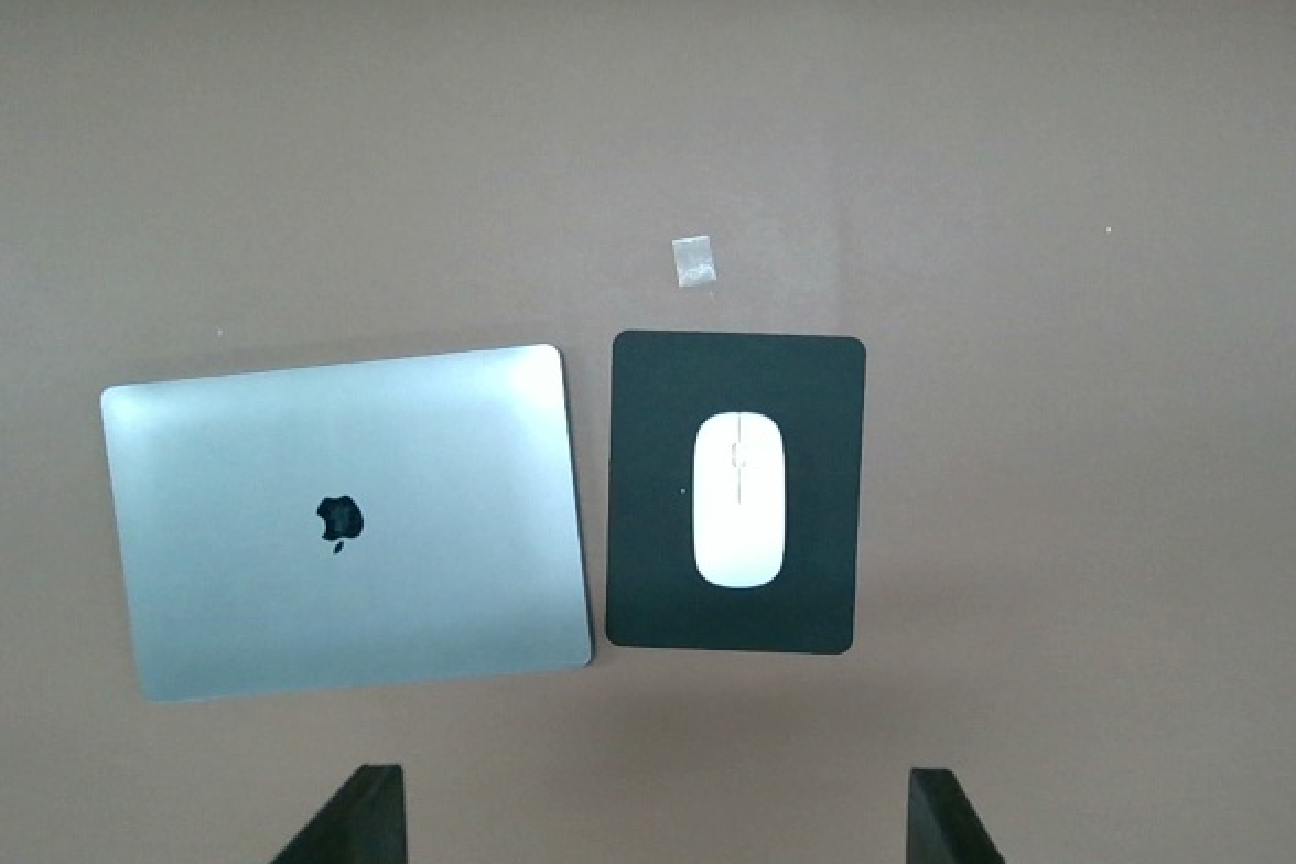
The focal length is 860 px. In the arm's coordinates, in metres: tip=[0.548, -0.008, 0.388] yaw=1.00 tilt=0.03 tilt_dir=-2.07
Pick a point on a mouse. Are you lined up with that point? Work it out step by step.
Mouse: pixel (737, 477)
Going straight down, the gripper lands at: (718, 506)
Gap right in the picture ≈ 0.013 m
Gap up in the picture ≈ 0.019 m
Picture right, in the arm's axes = (cos(yaw), sin(yaw)) = (cos(1.00), sin(1.00)) = (0.540, 0.841)
Picture up, in the arm's axes = (-sin(yaw), cos(yaw)) = (-0.841, 0.540)
Move = gap right × picture right + gap up × picture up = 0.013 × (0.540, 0.841) + 0.019 × (-0.841, 0.540) = (-0.009, 0.021) m
Goal = tip + move = (0.548, -0.008) + (-0.009, 0.021) = (0.539, 0.013) m
Distance to move = √((-0.009)² + 0.021²) = 0.023 m
Lined up (within 0.02 m)? 0.023 ≥ 0.02, so no
